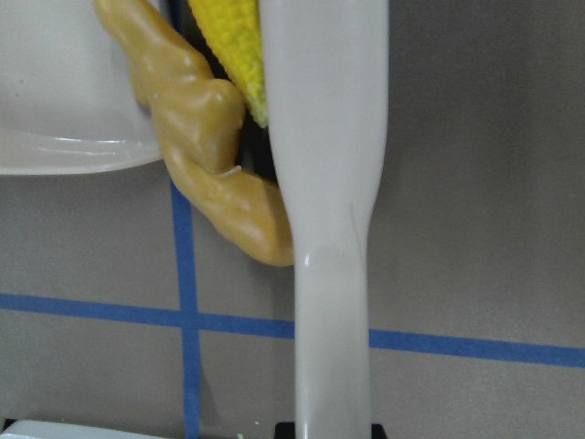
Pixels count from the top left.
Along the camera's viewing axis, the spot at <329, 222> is 116 millimetres out.
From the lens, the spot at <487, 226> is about 186 millimetres away.
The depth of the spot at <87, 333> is 241 millimetres.
